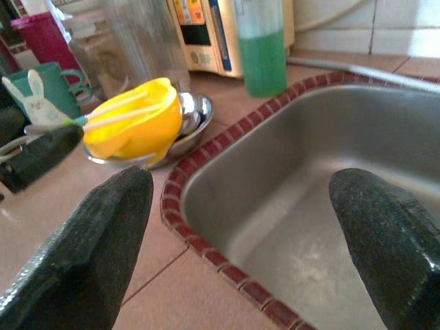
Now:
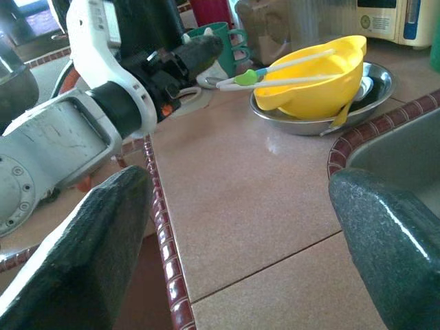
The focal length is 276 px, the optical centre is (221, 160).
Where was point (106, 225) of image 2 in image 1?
on the gripper
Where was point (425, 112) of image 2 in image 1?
[245, 132]
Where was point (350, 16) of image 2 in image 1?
[180, 52]
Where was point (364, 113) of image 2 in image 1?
[188, 141]
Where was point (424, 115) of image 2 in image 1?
[245, 135]
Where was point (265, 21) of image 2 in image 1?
[99, 60]
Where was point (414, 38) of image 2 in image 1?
[230, 70]
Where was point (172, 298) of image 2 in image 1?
out of view
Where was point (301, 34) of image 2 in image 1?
[136, 72]
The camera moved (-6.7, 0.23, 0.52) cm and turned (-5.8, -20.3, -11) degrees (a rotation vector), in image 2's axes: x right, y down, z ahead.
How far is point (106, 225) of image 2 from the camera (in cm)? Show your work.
In image 1: it moves with the camera, so can't triangulate
Depth ≈ 6.5 cm
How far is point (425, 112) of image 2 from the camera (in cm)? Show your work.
In image 1: (245, 132)
Lens distortion: small
Without the rotation = (245, 132) rotated by (5.8, 20.3, 11) degrees = (361, 115)
Shift in x = 361 − 425 = -64 px
Pixels from centre = 361 − 221 = 140 px
Depth = (focal length × move right − pixels from centre × move ahead) / shift = (276 × (-6.7) − 140 × 0.52) / (-64) = (-1849.2 − 72.8) / (-64) = -1922 / (-64) = 30.0 cm
